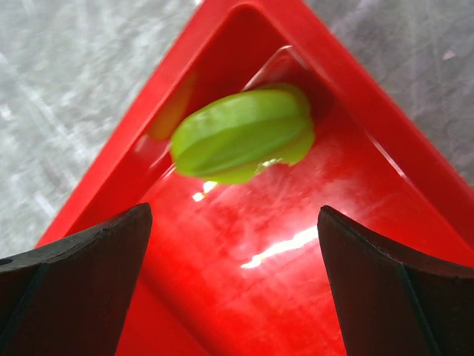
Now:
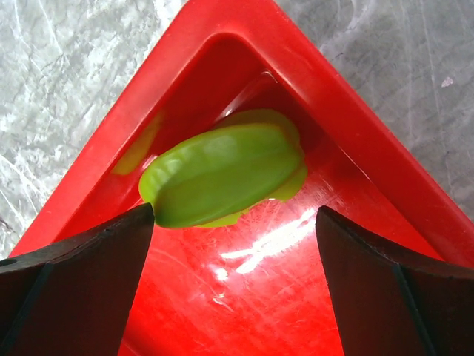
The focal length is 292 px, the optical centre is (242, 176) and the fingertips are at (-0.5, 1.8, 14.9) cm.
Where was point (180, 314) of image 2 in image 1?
[204, 272]
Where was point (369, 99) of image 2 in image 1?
[376, 72]
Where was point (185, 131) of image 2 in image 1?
[213, 95]
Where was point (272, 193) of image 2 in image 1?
[282, 150]
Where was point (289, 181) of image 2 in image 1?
[298, 142]
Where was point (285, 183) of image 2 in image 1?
[294, 143]
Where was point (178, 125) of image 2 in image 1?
[206, 91]
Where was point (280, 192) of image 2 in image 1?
[289, 152]
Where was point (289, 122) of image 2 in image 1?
[302, 93]
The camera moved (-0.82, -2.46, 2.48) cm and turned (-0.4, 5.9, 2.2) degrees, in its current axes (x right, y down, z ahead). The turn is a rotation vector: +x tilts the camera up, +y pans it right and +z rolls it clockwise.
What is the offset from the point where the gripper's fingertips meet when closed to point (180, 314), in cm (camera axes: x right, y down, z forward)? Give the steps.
Same point in image 1: (204, 272)
Lens distortion: small
Without the rotation = (204, 272) rotated by (0.4, -5.9, -2.2) degrees = (177, 273)
Disparity in y = 273 − 314 = -41 px
Pixels from centre = 273 − 176 = 97 px
Depth = (focal length × move down − pixels from centre × move ahead) / disparity = (292 × (-2.46) − 97 × 2.48) / (-41) = (-718.32 − 240.56) / (-41) = -958.88 / (-41) = 23.4 cm
Right of the camera = (x − centre x) × depth / focal length = (180 − 242) × 23.4 / 292 = -5.0 cm
Down from the camera = (y − centre y) × depth / focal length = (314 − 176) × 23.4 / 292 = 11.1 cm
Offset = (right, down, depth) − fingertips = (-5.0, 11.1, 23.4) − (-0.5, 1.8, 14.9) = (-4.5, 9.3, 8.5) cm
Would the fingertips close on that exact spot? no
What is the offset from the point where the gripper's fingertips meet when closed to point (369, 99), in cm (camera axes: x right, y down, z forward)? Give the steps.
Same point in image 1: (376, 72)
Lens distortion: small
Without the rotation = (376, 72) rotated by (0.4, -5.9, -2.2) degrees = (338, 70)
Disparity in x = 338 − 369 = -31 px
Pixels from centre = 338 − 242 = 96 px
Depth = (focal length × move right − pixels from centre × move ahead) / disparity = (292 × (-0.82) − 96 × 2.48) / (-31) = (-239.44 − 238.08) / (-31) = -477.52 / (-31) = 15.4 cm
Right of the camera = (x − centre x) × depth / focal length = (369 − 242) × 15.4 / 292 = 6.7 cm
Down from the camera = (y − centre y) × depth / focal length = (99 − 176) × 15.4 / 292 = -4.1 cm
Offset = (right, down, depth) − fingertips = (6.7, -4.1, 15.4) − (-0.5, 1.8, 14.9) = (7.2, -5.9, 0.5) cm
Would the fingertips close on that exact spot? no
